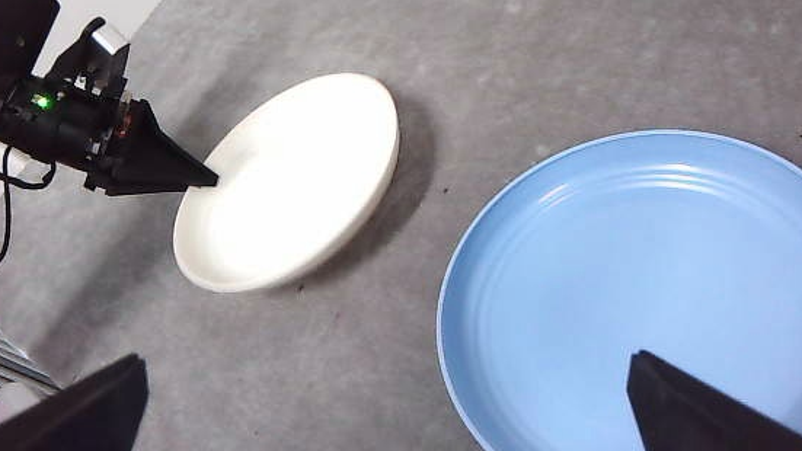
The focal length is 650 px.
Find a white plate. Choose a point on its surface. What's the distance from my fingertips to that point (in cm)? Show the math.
Where the fingertips would meet: at (392, 373), depth ≈ 12.3 cm
White plate: at (306, 166), depth ≈ 50.6 cm
Ahead = object depth - fingertip depth = 50.6 - 12.3 = 38.3 cm
Right of the fingertips ≈ -6.4 cm
Down from the fingertips ≈ -6.8 cm
Straight-line distance = √(ahead² + right² + down²) = √(38.3² + (-6.4)² + (-6.8)²) = 39.4 cm
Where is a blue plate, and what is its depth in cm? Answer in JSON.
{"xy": [687, 246], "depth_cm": 33.7}
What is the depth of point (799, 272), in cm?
30.4
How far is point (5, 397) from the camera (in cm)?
54.8
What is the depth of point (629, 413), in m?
0.309
